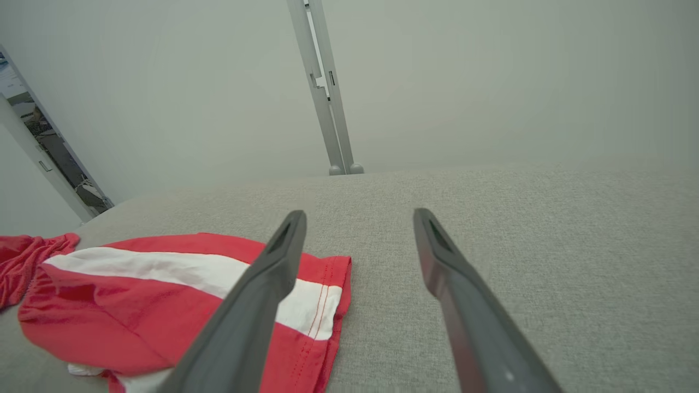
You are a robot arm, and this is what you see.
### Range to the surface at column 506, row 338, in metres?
0.059 m or so.

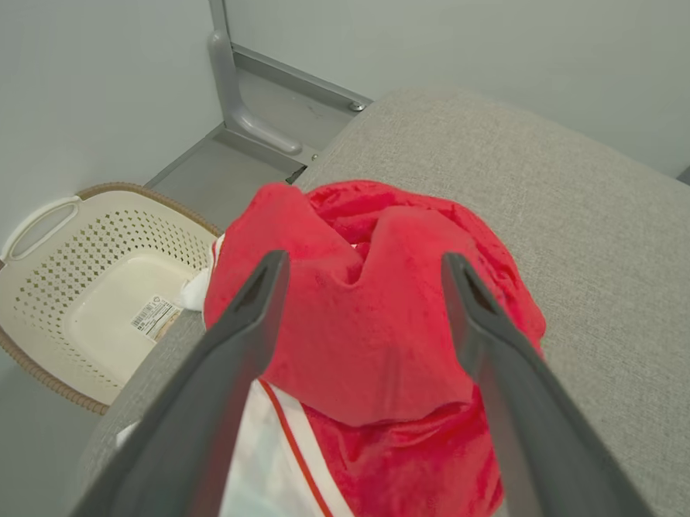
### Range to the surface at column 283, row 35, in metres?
0.785 m or so.

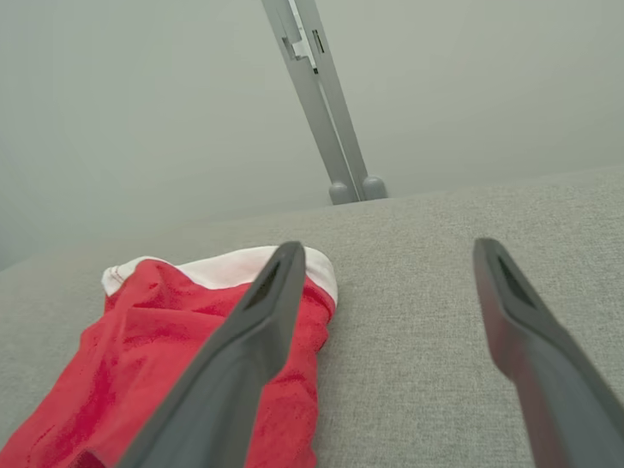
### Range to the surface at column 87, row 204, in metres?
1.007 m or so.

